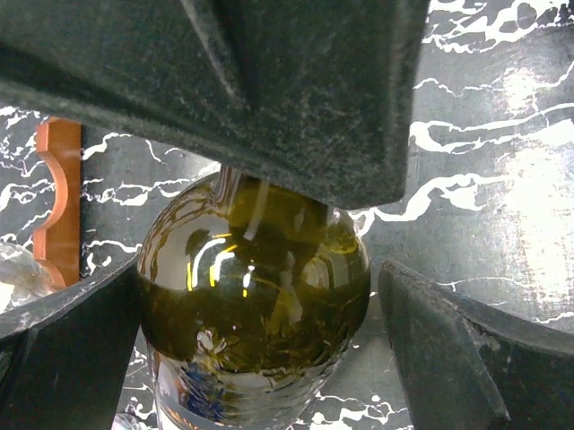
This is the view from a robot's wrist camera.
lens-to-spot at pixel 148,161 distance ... 34.0 cm
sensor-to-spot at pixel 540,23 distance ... 24.1 cm
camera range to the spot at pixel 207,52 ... 4.5 cm
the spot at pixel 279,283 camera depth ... 9.9 cm
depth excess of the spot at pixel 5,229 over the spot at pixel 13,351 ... 33.5 cm
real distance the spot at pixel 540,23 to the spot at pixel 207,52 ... 27.2 cm
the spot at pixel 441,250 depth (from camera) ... 25.0 cm
